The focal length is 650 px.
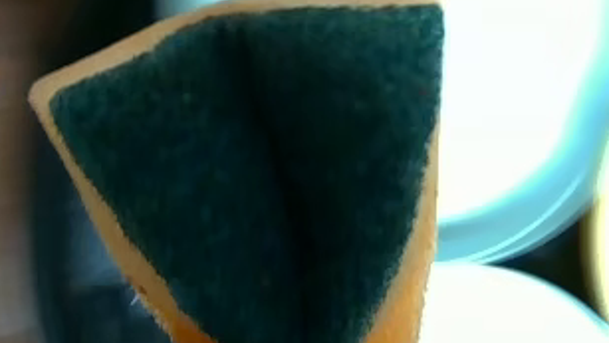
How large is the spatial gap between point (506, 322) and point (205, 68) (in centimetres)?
20.4

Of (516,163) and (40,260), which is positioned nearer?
(40,260)

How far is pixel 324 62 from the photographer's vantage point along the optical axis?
88mm

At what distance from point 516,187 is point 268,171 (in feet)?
0.633

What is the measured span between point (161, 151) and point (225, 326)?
0.024 meters

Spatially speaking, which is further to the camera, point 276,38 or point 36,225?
point 36,225

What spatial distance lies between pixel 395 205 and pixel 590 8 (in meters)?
0.226

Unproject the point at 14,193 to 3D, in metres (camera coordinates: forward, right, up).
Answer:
(0.215, -0.097, -0.007)

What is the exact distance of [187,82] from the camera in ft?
0.288

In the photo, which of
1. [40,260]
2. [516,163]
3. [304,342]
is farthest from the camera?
[516,163]

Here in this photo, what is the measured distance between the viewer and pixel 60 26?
21.9 centimetres

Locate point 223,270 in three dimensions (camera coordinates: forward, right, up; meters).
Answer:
(0.083, -0.010, -0.013)

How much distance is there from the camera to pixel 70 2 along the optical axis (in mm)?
220

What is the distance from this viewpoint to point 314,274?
0.272 ft

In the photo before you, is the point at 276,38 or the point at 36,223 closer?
the point at 276,38

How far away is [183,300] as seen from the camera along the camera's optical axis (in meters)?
0.083

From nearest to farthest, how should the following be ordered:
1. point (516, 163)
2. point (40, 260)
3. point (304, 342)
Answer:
point (304, 342), point (40, 260), point (516, 163)

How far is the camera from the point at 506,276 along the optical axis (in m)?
0.252

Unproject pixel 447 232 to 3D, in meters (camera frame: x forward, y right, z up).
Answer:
(0.252, 0.055, -0.024)

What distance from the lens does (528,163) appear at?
0.261 meters

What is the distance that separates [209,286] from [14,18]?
0.172m

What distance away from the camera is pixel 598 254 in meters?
0.259
